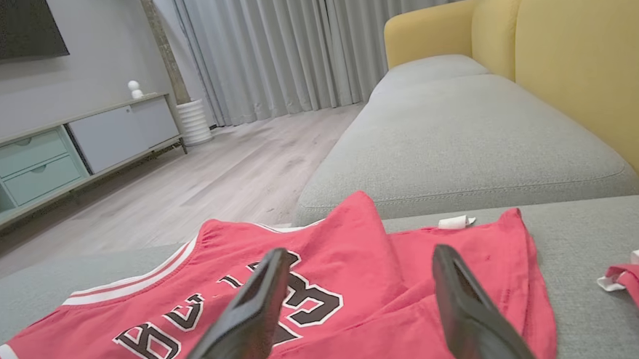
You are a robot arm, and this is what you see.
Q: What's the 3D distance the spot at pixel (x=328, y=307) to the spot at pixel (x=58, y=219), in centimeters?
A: 244.2 cm.
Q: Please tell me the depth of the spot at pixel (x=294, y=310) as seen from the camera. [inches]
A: 10.5 in.
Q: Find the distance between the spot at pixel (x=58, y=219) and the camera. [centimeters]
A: 217.6 cm.
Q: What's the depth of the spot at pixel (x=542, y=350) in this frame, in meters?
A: 0.181 m.
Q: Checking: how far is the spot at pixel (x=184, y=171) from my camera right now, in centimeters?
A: 255.3 cm.
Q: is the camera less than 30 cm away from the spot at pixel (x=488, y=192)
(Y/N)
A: N.
